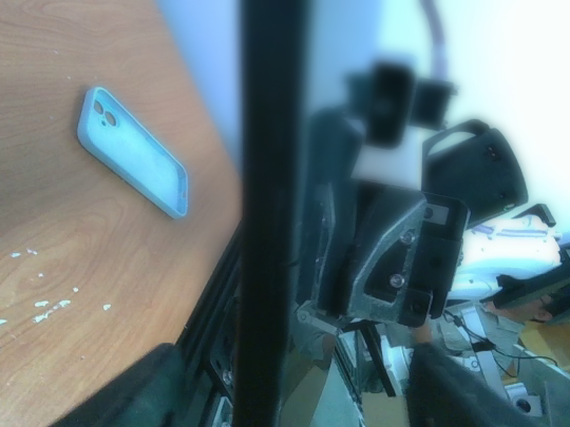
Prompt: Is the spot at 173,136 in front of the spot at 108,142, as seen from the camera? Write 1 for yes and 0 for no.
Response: 0

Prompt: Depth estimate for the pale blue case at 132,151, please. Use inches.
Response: 16.8 in

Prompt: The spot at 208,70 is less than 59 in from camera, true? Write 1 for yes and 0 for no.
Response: 1

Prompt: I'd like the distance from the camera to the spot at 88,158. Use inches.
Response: 14.3 in

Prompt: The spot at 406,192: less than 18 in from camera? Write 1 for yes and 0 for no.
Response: 1

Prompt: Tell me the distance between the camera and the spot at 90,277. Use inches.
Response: 12.5 in

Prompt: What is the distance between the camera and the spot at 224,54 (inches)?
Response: 27.0 in

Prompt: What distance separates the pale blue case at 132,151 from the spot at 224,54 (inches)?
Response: 13.1 in

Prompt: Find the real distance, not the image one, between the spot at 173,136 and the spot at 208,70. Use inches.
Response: 8.4 in

